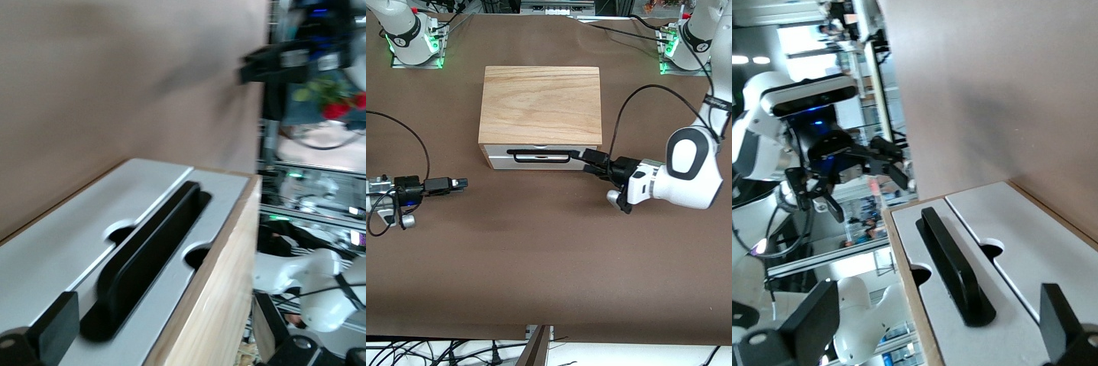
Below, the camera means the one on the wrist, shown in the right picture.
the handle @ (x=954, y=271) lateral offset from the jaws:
Right: 0.004 m
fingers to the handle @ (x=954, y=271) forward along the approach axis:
0.128 m
